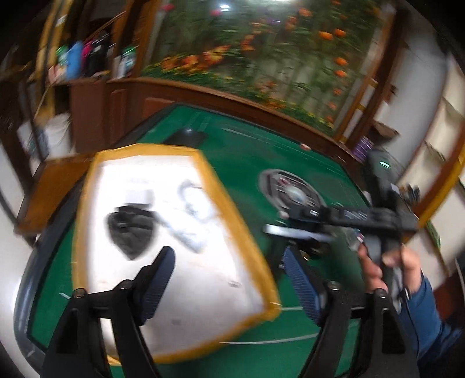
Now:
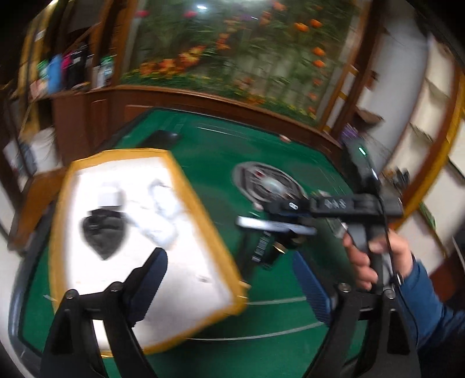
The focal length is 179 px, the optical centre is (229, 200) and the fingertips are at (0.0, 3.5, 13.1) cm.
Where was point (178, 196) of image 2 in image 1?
[211, 199]
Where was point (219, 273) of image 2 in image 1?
[250, 279]
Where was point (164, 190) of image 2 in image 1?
[196, 191]
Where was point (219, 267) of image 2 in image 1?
[250, 273]
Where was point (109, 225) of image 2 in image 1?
[137, 224]
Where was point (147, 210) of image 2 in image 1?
[179, 210]
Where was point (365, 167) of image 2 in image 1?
[387, 179]
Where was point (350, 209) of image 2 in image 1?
[369, 221]
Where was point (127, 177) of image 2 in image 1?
[155, 174]
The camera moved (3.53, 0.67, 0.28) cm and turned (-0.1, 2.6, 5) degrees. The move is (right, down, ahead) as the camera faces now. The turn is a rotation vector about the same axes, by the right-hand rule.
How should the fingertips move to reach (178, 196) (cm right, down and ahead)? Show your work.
Match in image 1: (211, 199)
Lens distortion: small
Without the rotation = (211, 199) rotated by (0.1, -2.6, -5) degrees = (203, 201)
Parallax in x = 203 - 178 = 25 px
Pixels from centre = 203 - 229 = -26 px
Depth = (focal length × move right - pixels from centre × move ahead) / parallax = (179 × 3.53 - (-26) × 0.28) / 25 = (631.87 - (-7.28)) / 25 = 639.15 / 25 = 25.6 cm
Right of the camera ≈ -7.5 cm
Down from the camera ≈ -0.6 cm
Offset = (right, down, depth) - fingertips = (-7.5, -0.6, 25.6) - (0.0, 3.5, 13.1) = (-7.5, -4.1, 12.5) cm
Between the fingers? no
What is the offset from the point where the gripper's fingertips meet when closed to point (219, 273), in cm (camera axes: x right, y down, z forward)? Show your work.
Match in image 1: (250, 279)
Lens distortion: too large to triangulate
Estimated depth ≈ 19.1 cm
Right of the camera ≈ -1.2 cm
Down from the camera ≈ 8.2 cm
Offset = (right, down, depth) - fingertips = (-1.2, 8.2, 19.1) - (0.0, 3.5, 13.1) = (-1.2, 4.7, 6.0) cm
Between the fingers? no
